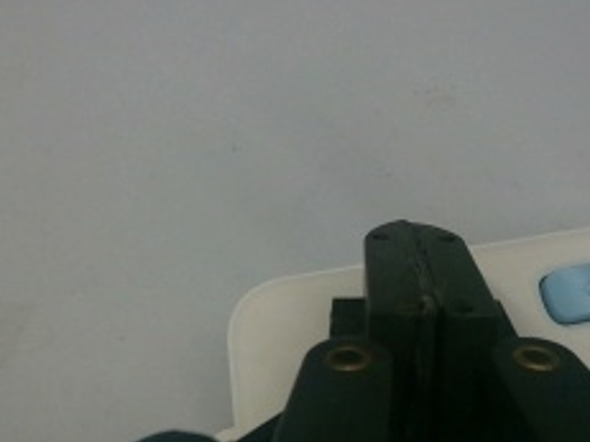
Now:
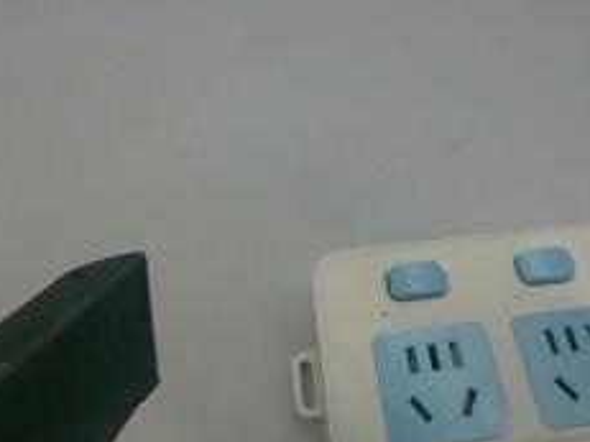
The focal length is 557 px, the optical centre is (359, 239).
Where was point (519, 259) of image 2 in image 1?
[548, 282]
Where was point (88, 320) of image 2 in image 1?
on the gripper
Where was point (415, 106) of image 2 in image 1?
[387, 45]
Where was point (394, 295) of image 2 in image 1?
hidden
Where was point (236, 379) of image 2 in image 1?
out of view
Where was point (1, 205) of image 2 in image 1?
out of view
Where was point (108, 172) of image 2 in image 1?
out of view
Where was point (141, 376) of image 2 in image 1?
on the gripper
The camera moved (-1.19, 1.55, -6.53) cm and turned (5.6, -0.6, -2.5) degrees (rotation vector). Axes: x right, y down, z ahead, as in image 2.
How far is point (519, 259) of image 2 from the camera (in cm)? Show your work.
Same point in image 1: (548, 282)
Lens distortion: small
Corrected for the turn = (548, 282) rotated by (-5.6, 0.6, 2.5) degrees = (554, 346)
Disparity in y = 346 - 259 = 87 px
Pixels from centre = 346 - 239 = 107 px
Depth = (focal length * move down - pixels from centre * move ahead) / disparity = (557 * 1.55 - 107 * (-6.53)) / 87 = (863.35 - (-698.71)) / 87 = 1562.06 / 87 = 18.0 cm
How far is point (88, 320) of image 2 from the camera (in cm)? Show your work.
Same point in image 1: it moves with the camera, so can't triangulate
Estimated depth ~ 7.5 cm
